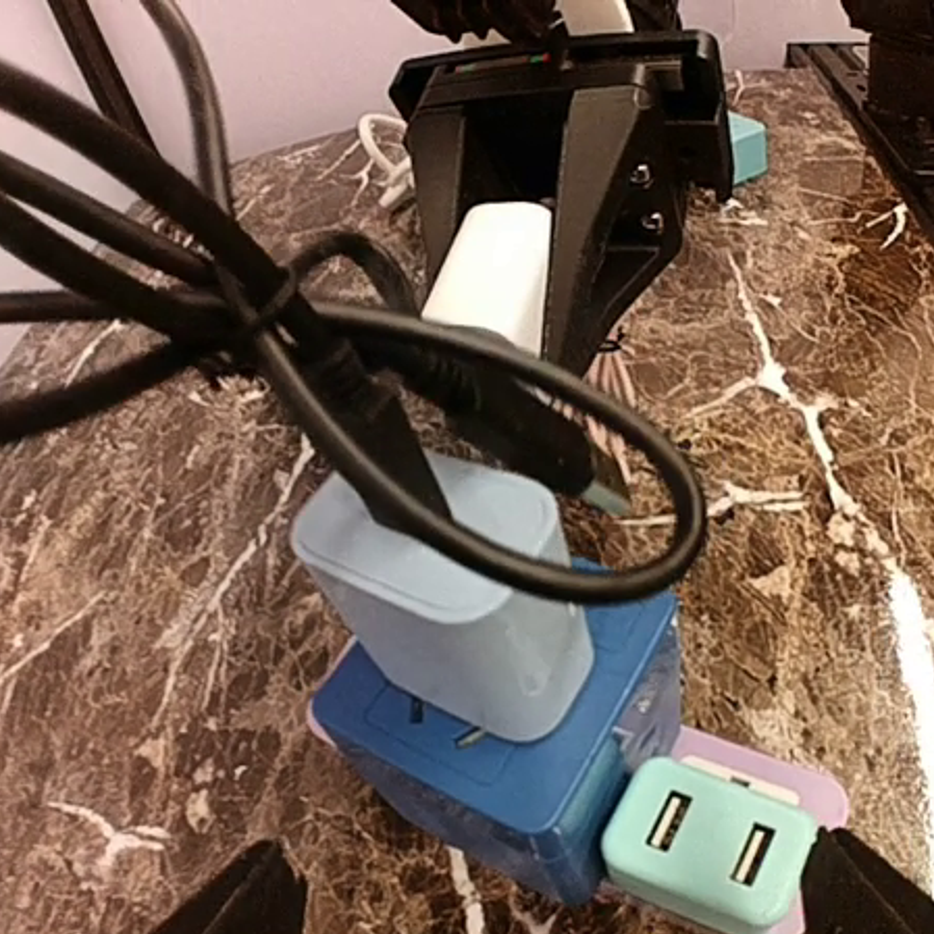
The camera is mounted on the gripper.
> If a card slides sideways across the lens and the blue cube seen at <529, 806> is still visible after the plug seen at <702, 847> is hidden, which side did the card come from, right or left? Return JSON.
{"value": "right"}
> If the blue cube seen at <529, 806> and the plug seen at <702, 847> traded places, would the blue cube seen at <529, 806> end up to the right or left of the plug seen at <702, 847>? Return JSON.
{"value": "right"}
